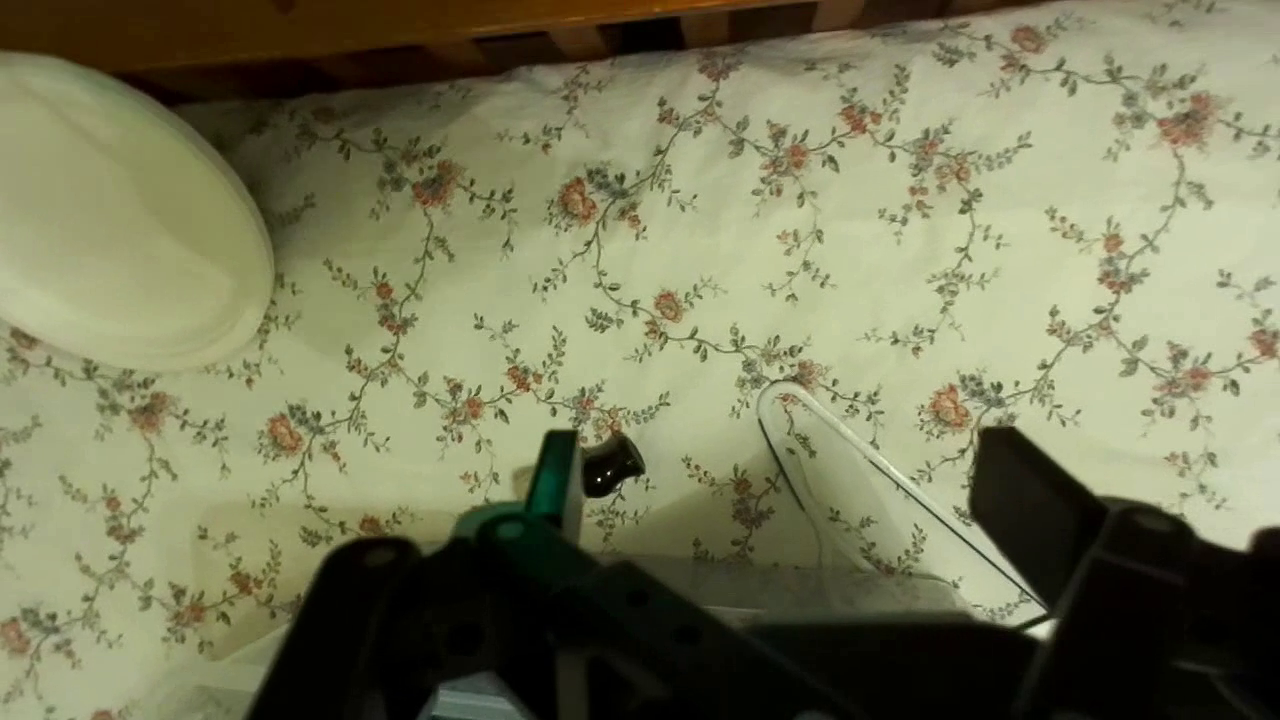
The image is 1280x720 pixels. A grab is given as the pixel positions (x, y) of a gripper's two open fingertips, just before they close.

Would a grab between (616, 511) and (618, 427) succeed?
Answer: Yes

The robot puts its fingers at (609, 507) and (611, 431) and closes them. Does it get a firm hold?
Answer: Yes

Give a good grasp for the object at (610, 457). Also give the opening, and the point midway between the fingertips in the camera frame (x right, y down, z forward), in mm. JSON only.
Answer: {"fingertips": [[589, 468], [649, 470]], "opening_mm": 51, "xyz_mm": [-22, 87, 608]}

